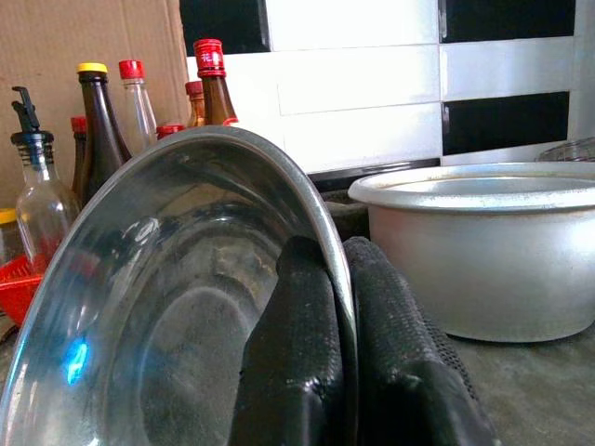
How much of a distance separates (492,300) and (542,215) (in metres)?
0.07

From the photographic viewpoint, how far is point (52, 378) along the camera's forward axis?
0.16 metres

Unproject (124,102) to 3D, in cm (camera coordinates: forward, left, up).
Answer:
(41.7, 19.2, 12.9)

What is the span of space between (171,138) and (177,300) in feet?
0.24

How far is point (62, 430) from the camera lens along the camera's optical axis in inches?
6.17

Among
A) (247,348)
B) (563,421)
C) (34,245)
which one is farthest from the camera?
(34,245)

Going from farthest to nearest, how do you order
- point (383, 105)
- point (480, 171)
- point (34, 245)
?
point (383, 105) → point (480, 171) → point (34, 245)

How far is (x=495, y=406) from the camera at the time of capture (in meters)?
0.23

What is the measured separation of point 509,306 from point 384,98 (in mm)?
459

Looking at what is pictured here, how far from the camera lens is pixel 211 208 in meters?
0.16

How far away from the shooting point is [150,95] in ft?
1.73

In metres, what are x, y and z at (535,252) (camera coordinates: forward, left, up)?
(0.250, -0.157, -0.021)

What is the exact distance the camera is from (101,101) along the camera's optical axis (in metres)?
0.38

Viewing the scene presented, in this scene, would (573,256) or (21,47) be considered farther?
(21,47)

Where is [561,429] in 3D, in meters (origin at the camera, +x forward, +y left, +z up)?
(0.211, -0.146, -0.116)

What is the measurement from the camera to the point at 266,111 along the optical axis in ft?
1.97

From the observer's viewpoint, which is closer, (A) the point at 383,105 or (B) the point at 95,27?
(B) the point at 95,27

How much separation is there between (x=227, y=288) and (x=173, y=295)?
0.03m

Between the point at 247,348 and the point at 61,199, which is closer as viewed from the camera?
the point at 247,348

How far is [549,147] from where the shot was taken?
737 mm

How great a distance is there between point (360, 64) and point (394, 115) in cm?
10.5

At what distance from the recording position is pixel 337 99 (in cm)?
62.6

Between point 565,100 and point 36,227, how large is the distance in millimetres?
875
